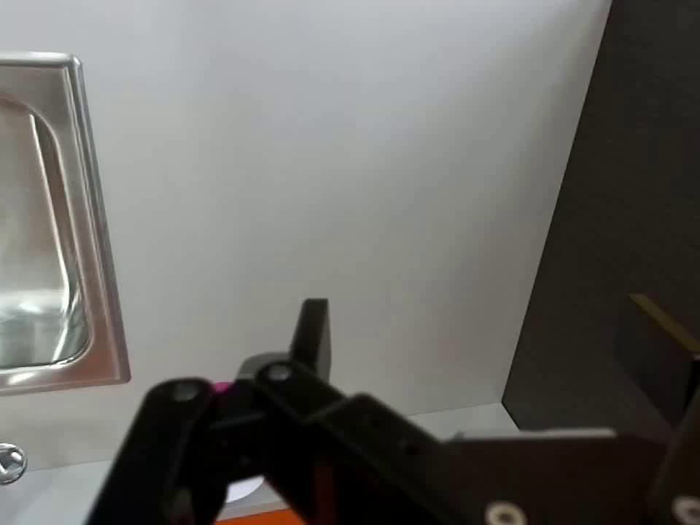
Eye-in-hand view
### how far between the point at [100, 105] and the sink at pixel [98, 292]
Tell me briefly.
It comes to 20.0 cm.

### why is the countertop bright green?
It's not green, it's white/light grey.

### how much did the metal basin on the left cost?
Can't tell its cost from a photo.

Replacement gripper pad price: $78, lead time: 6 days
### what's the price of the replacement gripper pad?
The replacement gripper pad is $78.

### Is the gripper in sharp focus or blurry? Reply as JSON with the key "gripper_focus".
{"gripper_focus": "blurry"}

